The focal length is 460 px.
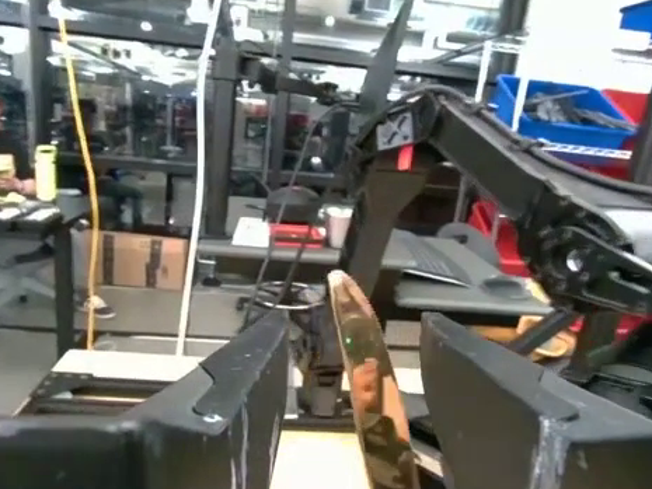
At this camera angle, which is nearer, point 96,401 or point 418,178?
point 418,178

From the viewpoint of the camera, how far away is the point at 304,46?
10.492 ft

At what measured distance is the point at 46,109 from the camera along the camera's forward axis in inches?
111.93

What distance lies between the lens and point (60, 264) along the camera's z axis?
76.12 inches

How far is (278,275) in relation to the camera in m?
0.898

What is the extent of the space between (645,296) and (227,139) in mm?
783

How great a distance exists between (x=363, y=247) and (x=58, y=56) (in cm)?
318.3

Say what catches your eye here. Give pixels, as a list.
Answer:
- blade (366, 379)

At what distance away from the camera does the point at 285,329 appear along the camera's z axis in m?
0.091

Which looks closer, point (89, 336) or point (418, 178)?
point (418, 178)

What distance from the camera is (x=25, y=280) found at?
270.5 cm

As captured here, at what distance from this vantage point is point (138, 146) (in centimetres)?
317.8

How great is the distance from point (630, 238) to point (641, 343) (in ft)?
0.173

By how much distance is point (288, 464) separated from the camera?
0.535m

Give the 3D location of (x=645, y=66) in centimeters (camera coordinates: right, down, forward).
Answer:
(162.9, -91.0, 240.1)

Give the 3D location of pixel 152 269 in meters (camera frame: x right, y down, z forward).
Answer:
(-1.208, 0.175, 3.079)

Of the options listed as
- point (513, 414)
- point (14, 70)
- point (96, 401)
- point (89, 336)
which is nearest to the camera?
point (513, 414)

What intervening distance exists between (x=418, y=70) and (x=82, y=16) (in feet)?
7.951
